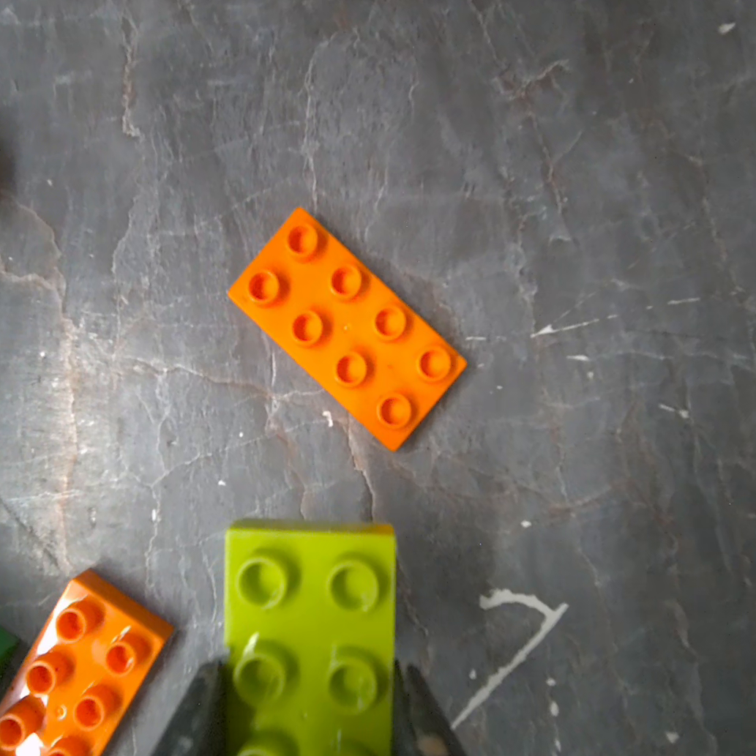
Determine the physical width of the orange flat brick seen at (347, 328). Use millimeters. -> 31 mm
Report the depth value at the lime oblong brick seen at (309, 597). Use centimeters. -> 8.6 cm
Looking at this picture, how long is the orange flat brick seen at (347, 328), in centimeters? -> 6.3 cm
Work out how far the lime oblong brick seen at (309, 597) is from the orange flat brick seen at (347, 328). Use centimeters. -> 7.2 cm
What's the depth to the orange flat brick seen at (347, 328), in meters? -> 0.136 m
